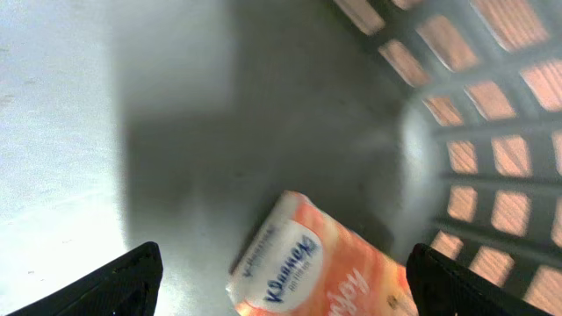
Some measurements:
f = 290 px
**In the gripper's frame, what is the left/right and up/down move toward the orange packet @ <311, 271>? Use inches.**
Move 0.5 in to the right and 0.9 in down.

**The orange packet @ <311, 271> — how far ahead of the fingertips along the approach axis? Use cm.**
Roughly 1.6 cm ahead of the tips.

